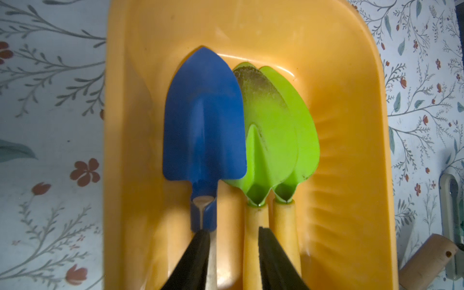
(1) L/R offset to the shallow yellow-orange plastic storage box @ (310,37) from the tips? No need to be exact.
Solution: right by 0.06 m
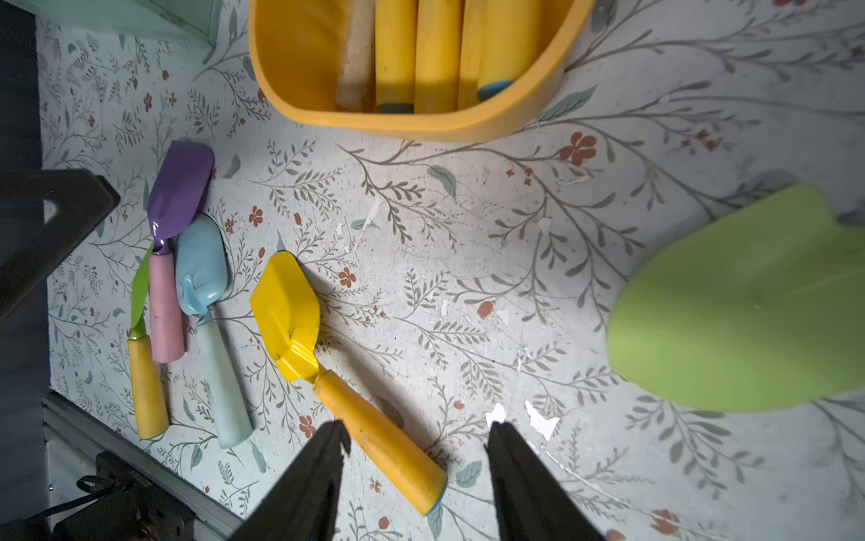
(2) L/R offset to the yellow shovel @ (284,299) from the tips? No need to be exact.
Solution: left by 0.10 m
